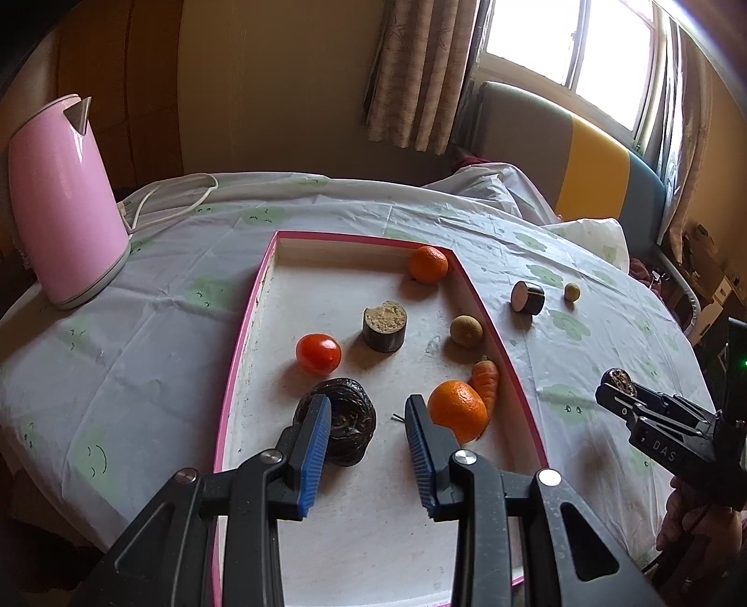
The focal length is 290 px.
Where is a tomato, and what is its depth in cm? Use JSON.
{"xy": [317, 350], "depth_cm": 18.1}
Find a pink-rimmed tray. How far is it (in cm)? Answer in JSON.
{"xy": [367, 544], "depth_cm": 12.3}
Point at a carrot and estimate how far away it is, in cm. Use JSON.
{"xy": [483, 380], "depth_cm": 19.5}
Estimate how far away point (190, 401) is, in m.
0.165
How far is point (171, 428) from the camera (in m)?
0.149
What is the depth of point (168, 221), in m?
0.315
